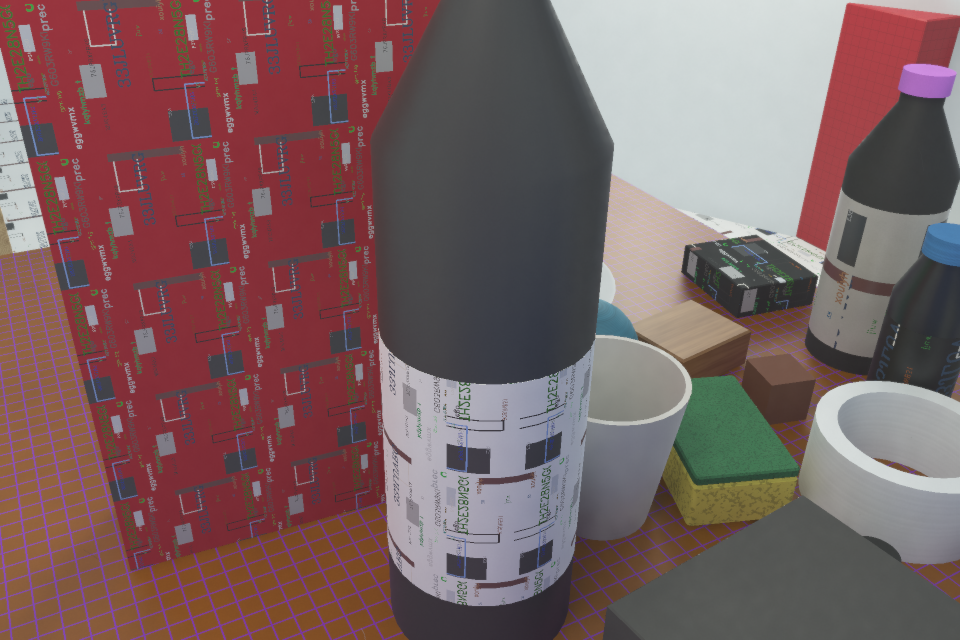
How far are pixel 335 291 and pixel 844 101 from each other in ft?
8.969

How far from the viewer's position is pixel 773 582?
1.272 ft

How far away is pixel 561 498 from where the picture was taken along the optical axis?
36.7 cm

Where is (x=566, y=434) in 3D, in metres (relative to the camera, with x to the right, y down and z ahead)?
(0.034, 0.045, 0.350)

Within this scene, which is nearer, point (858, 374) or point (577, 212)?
point (577, 212)

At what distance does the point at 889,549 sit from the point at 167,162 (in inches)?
15.11

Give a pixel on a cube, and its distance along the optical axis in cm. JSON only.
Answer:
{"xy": [779, 387], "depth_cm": 54.8}

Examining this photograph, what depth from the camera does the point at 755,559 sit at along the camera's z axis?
39.9 centimetres

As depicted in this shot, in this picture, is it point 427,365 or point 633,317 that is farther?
point 633,317

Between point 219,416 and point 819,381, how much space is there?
1.317 feet

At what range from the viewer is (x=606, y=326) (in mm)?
545

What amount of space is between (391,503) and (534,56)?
0.200 m

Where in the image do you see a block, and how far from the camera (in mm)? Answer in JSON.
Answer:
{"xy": [696, 338], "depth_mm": 597}

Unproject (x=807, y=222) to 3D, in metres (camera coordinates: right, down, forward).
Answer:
(1.117, -0.333, 3.017)

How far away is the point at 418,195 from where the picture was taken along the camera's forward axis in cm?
29.3

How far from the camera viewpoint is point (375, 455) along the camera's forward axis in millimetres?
474

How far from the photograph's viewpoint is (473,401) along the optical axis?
32.6cm

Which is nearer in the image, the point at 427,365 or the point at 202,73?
the point at 427,365

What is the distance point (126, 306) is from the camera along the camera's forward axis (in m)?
0.379
